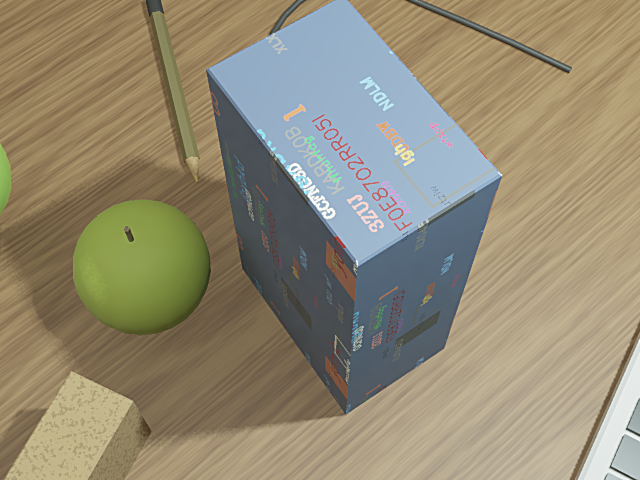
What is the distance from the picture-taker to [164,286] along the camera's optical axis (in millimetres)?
410

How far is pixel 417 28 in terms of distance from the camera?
53.1 centimetres

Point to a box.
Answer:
[349, 197]

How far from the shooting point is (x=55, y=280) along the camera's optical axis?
464 millimetres

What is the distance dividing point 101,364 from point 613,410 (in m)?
0.233

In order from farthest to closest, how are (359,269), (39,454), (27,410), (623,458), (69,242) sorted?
(69,242) → (27,410) → (623,458) → (39,454) → (359,269)

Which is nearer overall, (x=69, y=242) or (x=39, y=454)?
(x=39, y=454)

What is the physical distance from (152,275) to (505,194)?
186 mm

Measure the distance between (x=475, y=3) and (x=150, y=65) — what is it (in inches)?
7.28

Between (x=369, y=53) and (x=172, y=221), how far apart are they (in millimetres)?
138

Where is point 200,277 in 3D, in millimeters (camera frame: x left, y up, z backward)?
(53, -17, -423)

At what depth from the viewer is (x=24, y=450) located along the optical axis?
1.240 feet

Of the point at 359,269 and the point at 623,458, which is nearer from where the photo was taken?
the point at 359,269

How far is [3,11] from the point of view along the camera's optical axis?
53.7 centimetres

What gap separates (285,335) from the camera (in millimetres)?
451

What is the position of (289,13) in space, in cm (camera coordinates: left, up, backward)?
(1.7, 12.6, -53.2)

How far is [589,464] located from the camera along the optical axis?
410 millimetres

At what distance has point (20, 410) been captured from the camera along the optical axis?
435 millimetres
